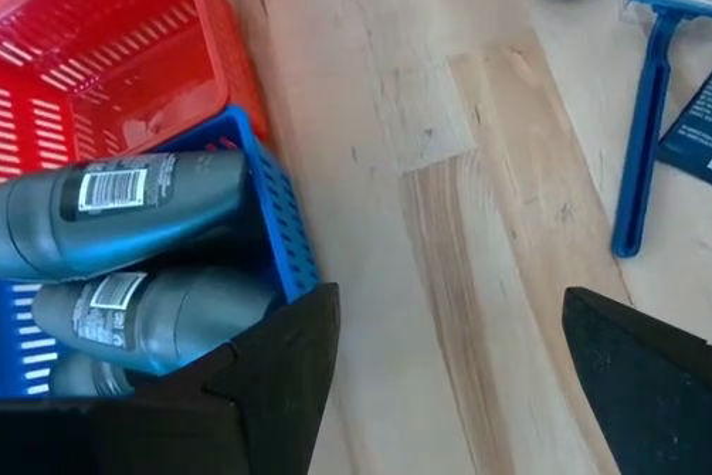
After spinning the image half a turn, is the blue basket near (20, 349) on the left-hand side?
no
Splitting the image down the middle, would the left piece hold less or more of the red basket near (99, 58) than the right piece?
more
